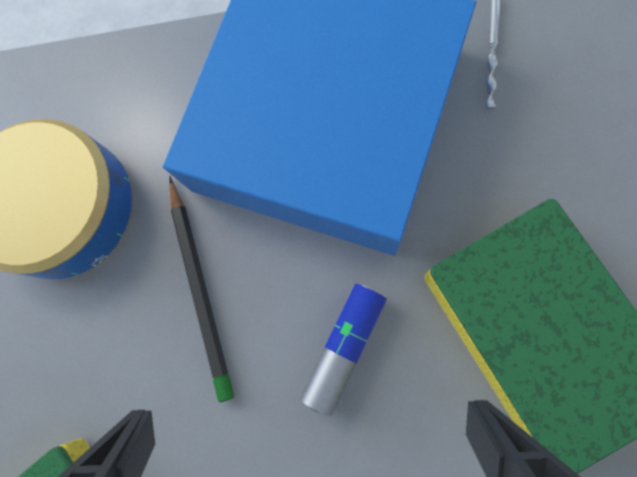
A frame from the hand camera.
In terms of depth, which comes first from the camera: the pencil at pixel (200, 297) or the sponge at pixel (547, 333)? The sponge
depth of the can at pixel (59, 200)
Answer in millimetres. 250 millimetres
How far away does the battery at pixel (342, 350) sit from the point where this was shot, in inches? 9 inches
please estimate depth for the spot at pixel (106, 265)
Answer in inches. 11 inches
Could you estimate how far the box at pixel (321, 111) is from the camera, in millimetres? 237 millimetres
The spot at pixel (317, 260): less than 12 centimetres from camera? No
